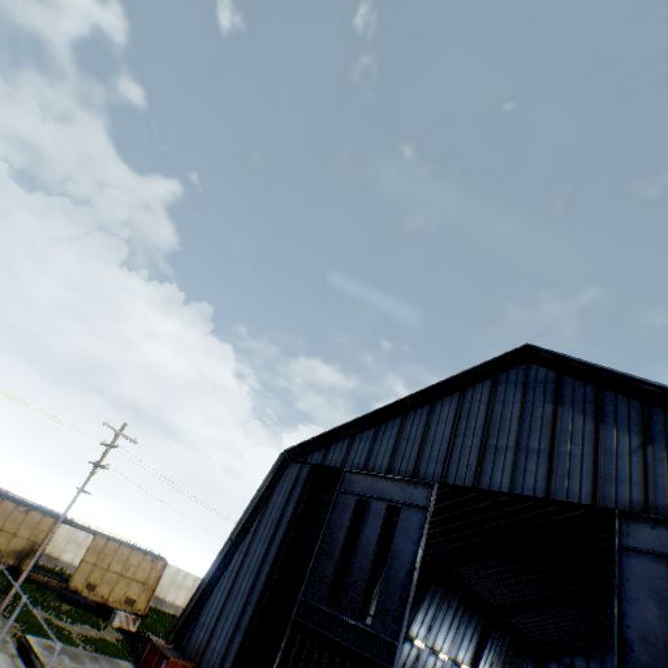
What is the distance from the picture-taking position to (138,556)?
1056 inches

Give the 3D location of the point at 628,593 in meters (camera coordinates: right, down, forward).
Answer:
(7.70, 6.91, 11.54)

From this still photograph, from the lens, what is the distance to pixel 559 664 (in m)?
47.0

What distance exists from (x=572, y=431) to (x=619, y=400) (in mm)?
1837

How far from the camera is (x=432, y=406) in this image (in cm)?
1919

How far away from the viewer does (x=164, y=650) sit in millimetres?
16705

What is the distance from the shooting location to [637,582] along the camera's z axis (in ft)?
38.0

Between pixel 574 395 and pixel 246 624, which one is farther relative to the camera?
pixel 246 624

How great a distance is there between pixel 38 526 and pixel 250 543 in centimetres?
1572

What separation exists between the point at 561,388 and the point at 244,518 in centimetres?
1576

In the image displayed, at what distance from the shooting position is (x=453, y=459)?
1696cm

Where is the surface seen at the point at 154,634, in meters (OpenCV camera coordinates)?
(-12.36, 20.74, 27.24)

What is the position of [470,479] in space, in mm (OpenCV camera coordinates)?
(5059, 5585, 16030)

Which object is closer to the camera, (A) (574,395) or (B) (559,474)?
(B) (559,474)

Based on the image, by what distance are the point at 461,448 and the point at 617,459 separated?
506 centimetres

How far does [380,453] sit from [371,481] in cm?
138

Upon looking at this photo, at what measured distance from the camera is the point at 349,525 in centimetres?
1745

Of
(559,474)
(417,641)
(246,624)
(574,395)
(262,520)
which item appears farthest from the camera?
(417,641)

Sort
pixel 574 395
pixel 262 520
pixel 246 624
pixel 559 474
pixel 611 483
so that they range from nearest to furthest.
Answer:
pixel 611 483 < pixel 559 474 < pixel 574 395 < pixel 246 624 < pixel 262 520

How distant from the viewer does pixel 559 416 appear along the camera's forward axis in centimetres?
1581

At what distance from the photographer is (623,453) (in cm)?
1392

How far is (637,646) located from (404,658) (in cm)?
2589
